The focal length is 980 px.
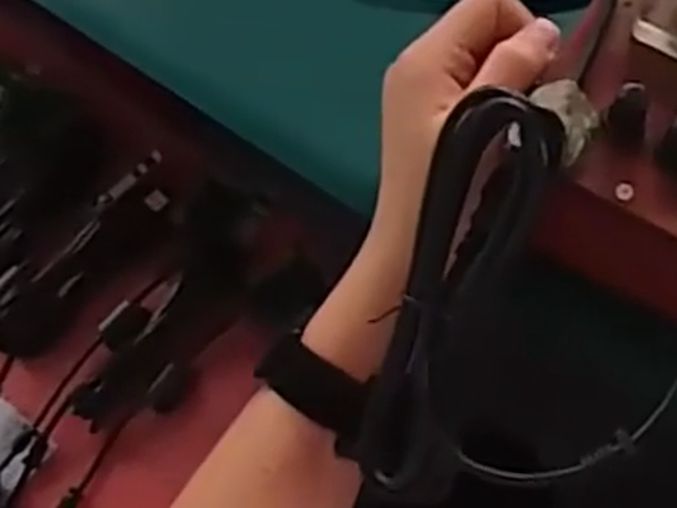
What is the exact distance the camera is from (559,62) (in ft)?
1.168

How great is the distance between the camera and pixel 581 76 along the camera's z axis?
34.7 cm

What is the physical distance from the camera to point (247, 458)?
1.209ft

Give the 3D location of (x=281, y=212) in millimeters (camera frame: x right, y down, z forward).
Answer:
(-38, -28, 694)

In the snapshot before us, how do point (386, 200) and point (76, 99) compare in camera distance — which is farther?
point (76, 99)

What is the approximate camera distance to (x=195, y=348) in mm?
653

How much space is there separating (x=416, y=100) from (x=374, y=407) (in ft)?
0.383

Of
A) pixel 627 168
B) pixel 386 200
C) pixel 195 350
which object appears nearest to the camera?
pixel 627 168

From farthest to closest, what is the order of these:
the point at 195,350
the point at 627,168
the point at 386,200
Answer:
the point at 195,350 > the point at 386,200 > the point at 627,168

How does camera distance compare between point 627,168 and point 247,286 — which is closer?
point 627,168

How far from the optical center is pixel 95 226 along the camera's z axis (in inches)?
25.85

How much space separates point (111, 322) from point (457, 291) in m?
0.375

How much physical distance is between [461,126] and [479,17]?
0.066m

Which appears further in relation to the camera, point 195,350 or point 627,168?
point 195,350

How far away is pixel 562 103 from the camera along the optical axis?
0.343 meters

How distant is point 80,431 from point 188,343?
86mm

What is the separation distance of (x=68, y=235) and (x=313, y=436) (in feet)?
1.170

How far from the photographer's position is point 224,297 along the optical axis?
664 mm

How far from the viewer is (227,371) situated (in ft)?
2.170

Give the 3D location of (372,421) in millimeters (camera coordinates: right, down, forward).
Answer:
(12, 60, 347)

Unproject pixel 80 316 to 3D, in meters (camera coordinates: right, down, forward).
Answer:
(-0.166, 0.042, 0.652)
